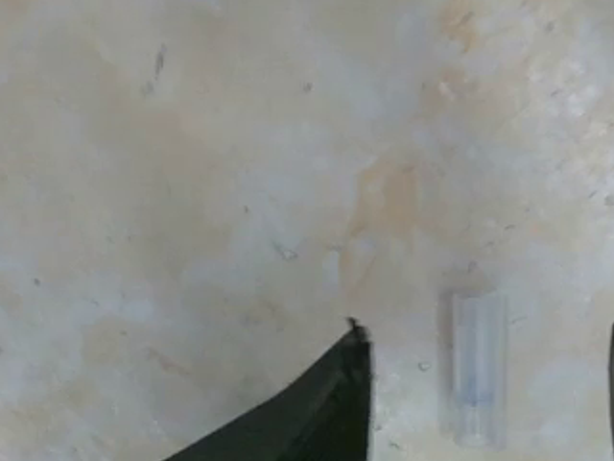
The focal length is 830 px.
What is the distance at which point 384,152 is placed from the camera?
0.21 m

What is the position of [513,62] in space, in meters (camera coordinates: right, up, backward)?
(0.052, 0.043, -0.206)

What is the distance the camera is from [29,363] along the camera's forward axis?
213 mm

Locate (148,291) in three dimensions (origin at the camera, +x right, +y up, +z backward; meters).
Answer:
(-0.036, -0.014, -0.211)

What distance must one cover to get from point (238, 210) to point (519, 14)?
3.34 inches

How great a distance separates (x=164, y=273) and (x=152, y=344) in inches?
0.70

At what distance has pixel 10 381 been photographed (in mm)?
214

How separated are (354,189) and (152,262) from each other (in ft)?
0.17

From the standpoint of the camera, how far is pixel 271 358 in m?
0.21

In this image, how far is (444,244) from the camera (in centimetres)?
21.2

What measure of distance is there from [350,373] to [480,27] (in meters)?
0.12

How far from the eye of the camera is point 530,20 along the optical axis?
204mm

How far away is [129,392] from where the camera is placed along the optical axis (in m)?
0.21

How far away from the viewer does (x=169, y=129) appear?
8.11 inches

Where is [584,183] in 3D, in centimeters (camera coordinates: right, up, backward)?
(7.3, 1.3, -21.1)

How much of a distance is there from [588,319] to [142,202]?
11.7 cm

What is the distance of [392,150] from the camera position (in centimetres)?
20.8

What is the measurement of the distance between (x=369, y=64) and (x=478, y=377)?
0.09 metres
